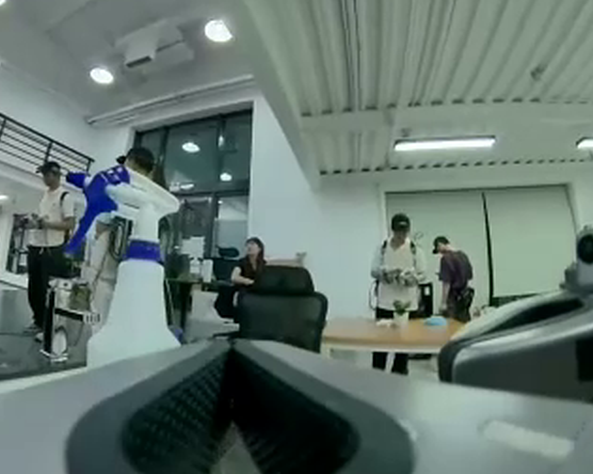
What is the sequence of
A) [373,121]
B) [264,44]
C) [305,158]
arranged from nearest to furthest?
1. [264,44]
2. [373,121]
3. [305,158]

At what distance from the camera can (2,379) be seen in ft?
0.943

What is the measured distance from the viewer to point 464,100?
2.687 metres

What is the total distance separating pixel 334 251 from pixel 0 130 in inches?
248.98

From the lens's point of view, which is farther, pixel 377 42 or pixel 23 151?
pixel 23 151

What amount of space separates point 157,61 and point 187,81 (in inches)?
27.97

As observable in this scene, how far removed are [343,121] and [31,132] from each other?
570.8 cm

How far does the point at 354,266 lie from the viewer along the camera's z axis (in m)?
4.526

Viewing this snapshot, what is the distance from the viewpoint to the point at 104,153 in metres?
5.224

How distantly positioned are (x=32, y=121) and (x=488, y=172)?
27.901 feet

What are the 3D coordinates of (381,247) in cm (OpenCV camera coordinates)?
(85.3, 10.9, 289.8)

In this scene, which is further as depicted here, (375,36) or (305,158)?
(305,158)

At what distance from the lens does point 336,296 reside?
4.499 m

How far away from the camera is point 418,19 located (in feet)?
5.648

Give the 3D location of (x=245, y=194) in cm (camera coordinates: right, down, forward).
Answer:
(-89.9, -75.9, 498.5)

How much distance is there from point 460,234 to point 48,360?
5285mm

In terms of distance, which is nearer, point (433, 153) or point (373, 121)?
point (373, 121)

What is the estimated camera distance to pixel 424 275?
8.816 feet

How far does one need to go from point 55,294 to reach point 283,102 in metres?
2.366

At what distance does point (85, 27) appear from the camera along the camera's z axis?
344.4 cm

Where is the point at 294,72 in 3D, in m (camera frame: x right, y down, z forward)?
(0.028, -1.467, 2.311)

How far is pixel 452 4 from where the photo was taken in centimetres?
155.4

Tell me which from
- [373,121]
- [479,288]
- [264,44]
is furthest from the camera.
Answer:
[479,288]
